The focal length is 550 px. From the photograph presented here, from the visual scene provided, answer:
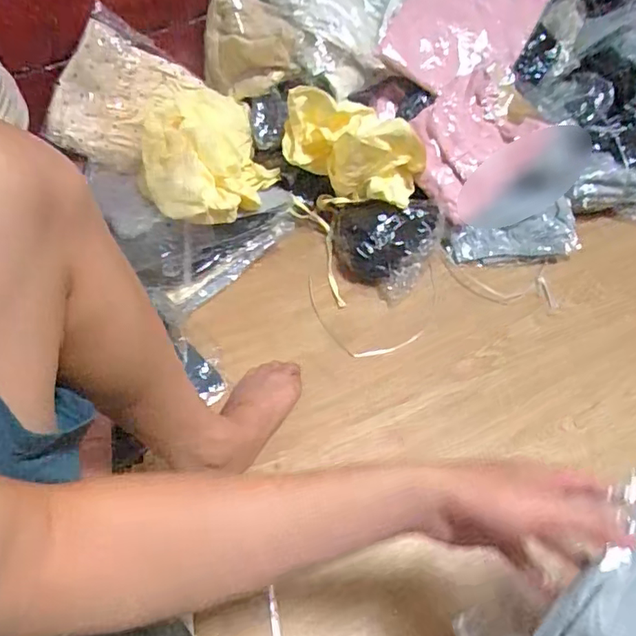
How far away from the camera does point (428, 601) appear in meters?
0.593

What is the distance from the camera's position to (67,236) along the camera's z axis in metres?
0.339

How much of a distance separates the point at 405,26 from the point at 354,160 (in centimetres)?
27.4

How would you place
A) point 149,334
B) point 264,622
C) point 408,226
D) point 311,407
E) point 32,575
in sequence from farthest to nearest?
point 408,226, point 311,407, point 264,622, point 149,334, point 32,575

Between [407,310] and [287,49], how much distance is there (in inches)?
17.81

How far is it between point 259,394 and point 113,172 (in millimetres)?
458

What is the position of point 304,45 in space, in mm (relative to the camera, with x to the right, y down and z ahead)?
(-21, -426, 858)

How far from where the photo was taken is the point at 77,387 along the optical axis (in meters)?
0.420

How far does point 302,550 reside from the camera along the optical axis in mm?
342

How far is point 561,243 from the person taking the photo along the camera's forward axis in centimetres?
88.1

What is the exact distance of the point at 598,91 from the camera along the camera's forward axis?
92.6cm

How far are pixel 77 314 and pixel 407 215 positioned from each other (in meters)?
0.554

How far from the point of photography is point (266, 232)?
2.810 ft

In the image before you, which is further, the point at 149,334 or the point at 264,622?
the point at 264,622

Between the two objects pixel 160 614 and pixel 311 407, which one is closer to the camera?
pixel 160 614

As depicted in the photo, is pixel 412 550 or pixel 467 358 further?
pixel 467 358

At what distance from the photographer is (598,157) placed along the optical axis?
2.920 feet

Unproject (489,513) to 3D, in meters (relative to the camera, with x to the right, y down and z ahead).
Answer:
(0.111, 0.126, 0.354)

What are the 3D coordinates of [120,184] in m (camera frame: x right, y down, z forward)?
(-0.312, -0.210, 0.864)

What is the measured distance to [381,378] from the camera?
757mm

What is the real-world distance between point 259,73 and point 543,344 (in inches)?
23.94

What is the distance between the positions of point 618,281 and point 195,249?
66.4cm

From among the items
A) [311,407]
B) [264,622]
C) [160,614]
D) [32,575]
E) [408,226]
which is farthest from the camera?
[408,226]
